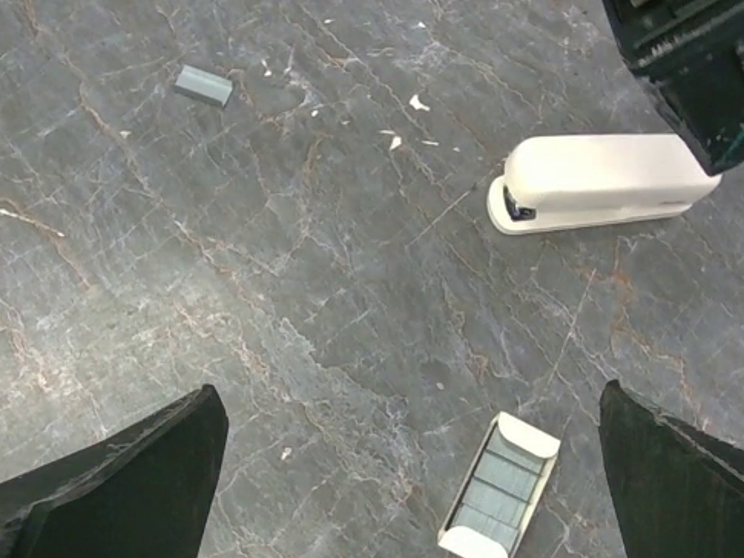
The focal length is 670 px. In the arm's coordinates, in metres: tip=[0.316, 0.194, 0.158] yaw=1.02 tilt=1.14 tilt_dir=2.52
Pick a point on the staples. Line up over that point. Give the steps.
Staples: pixel (204, 85)
Spot straight below the gripper: (363, 448)
Offset right in the picture ≈ -0.080 m
Offset up in the picture ≈ 0.172 m
Picture right, in the arm's axes = (cos(yaw), sin(yaw)) = (cos(1.02), sin(1.02)) = (0.523, 0.852)
Picture up, in the arm's axes = (-sin(yaw), cos(yaw)) = (-0.852, 0.523)
Move = offset right · picture right + offset up · picture up = -0.080 · (0.523, 0.852) + 0.172 · (-0.852, 0.523) = (-0.188, 0.022) m
Target = tip + move = (0.316, 0.194) + (-0.188, 0.022) = (0.128, 0.216) m
Distance to move = √((-0.188)² + 0.022²) = 0.189 m
Already lined up (within 0.02 m)? 0.189 ≥ 0.02, so no
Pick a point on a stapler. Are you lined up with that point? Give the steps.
Stapler: pixel (606, 180)
Spot straight below the gripper: (363, 448)
Offset right in the picture ≈ 0.100 m
Offset up in the picture ≈ 0.112 m
Picture right, in the arm's axes = (cos(yaw), sin(yaw)) = (cos(1.02), sin(1.02)) = (0.523, 0.852)
Picture up, in the arm's axes = (-sin(yaw), cos(yaw)) = (-0.852, 0.523)
Move = offset right · picture right + offset up · picture up = 0.100 · (0.523, 0.852) + 0.112 · (-0.852, 0.523) = (-0.043, 0.144) m
Target = tip + move = (0.316, 0.194) + (-0.043, 0.144) = (0.273, 0.338) m
Distance to move = √((-0.043)² + 0.144²) = 0.150 m
Lined up (within 0.02 m)? 0.150 ≥ 0.02, so no
